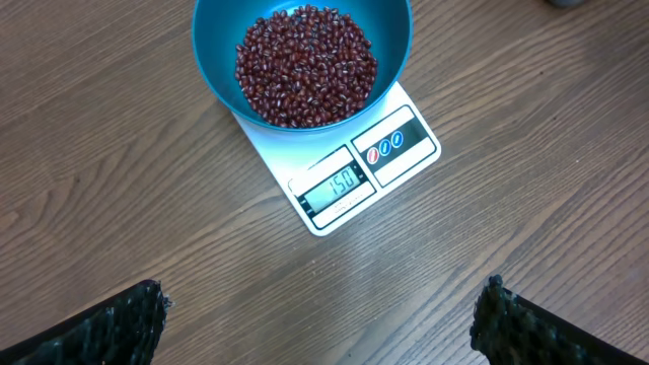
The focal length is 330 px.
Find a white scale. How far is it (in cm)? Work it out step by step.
Position in the image: (339, 166)
Endpoints: (275, 178), (405, 93)
Apparent span = sqrt((405 - 275)**2 + (178 - 93)**2) = 155 px
Physical span ~ 15.1 cm
Distance = focal length * physical span / apparent span = 330 * 15.1 / 155 = 32.1 cm
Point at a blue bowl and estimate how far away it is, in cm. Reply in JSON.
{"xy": [224, 16], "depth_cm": 27.8}
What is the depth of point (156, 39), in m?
0.357
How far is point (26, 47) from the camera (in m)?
0.358
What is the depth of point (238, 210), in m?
0.330
